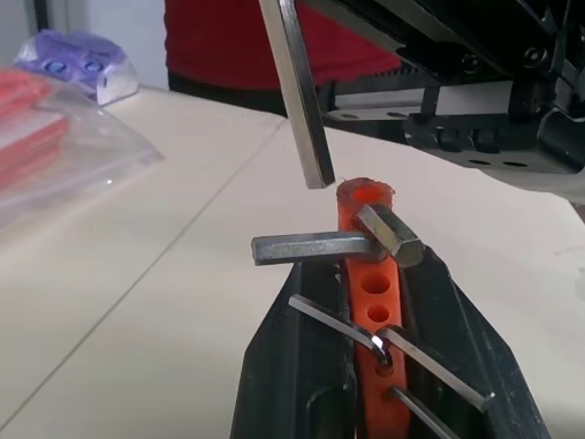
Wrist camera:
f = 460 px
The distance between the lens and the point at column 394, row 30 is 0.088 m.
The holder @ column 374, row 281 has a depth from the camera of 0.071 m.
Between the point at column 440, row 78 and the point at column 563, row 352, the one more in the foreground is the point at column 440, row 78.
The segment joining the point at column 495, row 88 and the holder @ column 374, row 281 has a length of 0.053 m.
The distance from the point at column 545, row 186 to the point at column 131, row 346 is 0.217 m.
